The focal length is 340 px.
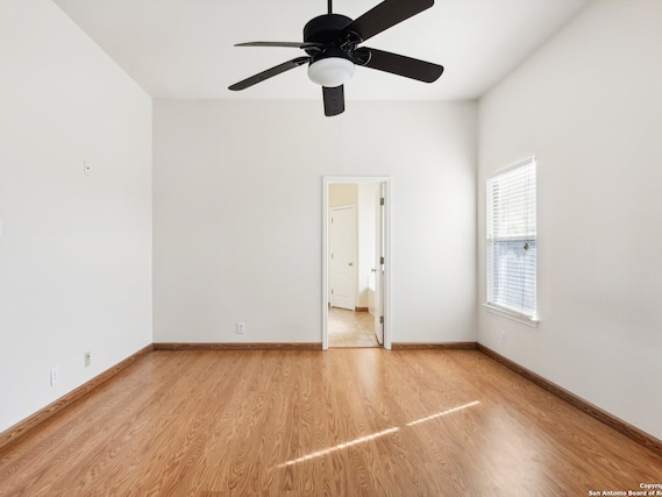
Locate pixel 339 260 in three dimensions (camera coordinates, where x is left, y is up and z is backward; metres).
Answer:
(-0.15, -0.24, -6.87)

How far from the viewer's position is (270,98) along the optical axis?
12.6 feet

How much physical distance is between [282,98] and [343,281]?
12.6ft

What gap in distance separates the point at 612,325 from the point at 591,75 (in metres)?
1.74

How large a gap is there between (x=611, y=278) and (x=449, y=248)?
5.86 ft

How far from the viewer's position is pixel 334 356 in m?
3.74

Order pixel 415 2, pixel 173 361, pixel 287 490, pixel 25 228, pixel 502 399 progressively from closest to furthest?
pixel 415 2 → pixel 287 490 → pixel 25 228 → pixel 502 399 → pixel 173 361

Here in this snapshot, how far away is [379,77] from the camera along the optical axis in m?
3.40

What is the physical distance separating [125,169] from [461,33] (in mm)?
3251

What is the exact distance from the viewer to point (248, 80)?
6.72ft

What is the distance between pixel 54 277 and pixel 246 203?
1984 millimetres

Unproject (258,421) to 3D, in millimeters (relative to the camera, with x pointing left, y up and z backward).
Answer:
(496, -1182, -2295)

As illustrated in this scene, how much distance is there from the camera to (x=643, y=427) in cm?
211

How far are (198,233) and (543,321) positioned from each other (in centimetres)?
356

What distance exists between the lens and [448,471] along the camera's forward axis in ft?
6.01

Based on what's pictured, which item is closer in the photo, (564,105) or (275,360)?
(564,105)

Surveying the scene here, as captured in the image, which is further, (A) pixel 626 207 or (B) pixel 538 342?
(B) pixel 538 342

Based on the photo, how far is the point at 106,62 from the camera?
2.94 metres

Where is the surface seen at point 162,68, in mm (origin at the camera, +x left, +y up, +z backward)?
(1616, 1722, -3173)

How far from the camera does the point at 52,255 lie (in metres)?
2.33

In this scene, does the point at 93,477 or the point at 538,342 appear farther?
the point at 538,342

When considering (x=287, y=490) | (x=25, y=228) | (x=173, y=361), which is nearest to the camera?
(x=287, y=490)

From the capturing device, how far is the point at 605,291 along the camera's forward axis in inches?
94.3
